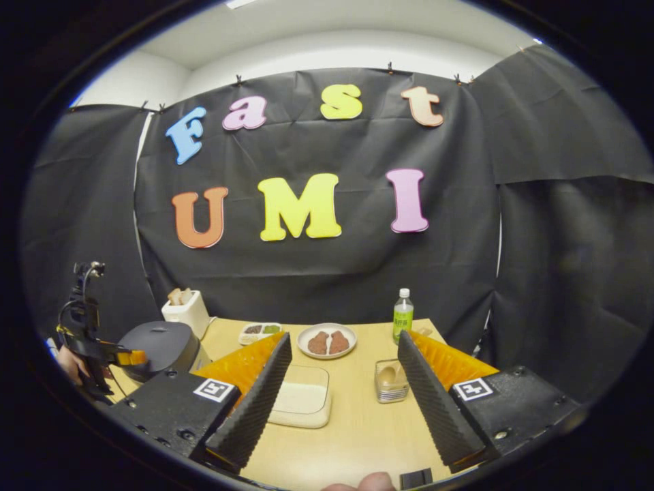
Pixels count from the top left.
What's the range from the camera to point (296, 183), in cm? Tell me briefly.

Point (296, 183) sits about 91.9 centimeters away.

How far is point (274, 99) located from point (240, 372), in cm? Tell me briefly.

Straight line: 119.9 centimeters.

Estimate the distance from the camera to point (341, 127). (in cm) Tell me briefly.

The camera is 86.3 centimeters from point (341, 127).

how far away is point (310, 198) from point (460, 230)
(in cm) Tell me briefly.

Around 69.3 centimeters, point to point.

What's the camera depth reading for point (240, 372), in cm? Tell me briefly.

Looks like 8.7 centimeters.

I need to know if point (274, 99) is closer than 40 centimeters to the camera. (yes/no)

no

